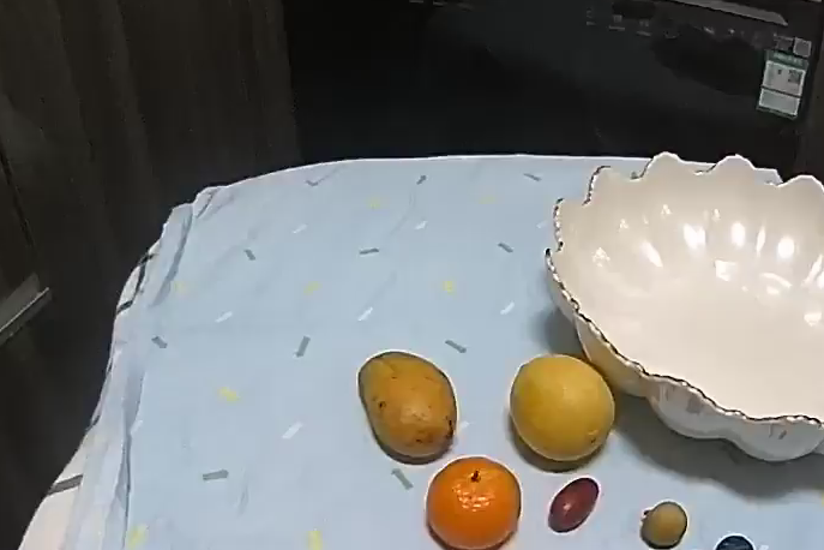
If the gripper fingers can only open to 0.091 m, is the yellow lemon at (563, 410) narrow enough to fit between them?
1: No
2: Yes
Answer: 2
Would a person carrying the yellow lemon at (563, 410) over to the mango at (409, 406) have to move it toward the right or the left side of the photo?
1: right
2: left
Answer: 2
